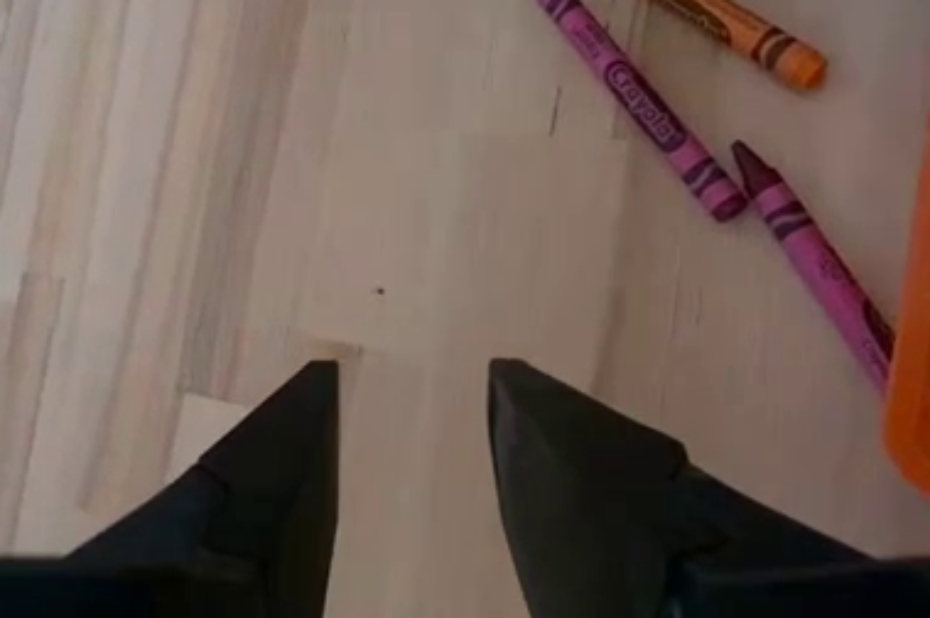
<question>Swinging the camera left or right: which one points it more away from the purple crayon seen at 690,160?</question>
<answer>left</answer>
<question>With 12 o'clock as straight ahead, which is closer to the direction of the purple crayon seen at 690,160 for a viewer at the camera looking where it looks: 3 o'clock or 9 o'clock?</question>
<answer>3 o'clock</answer>
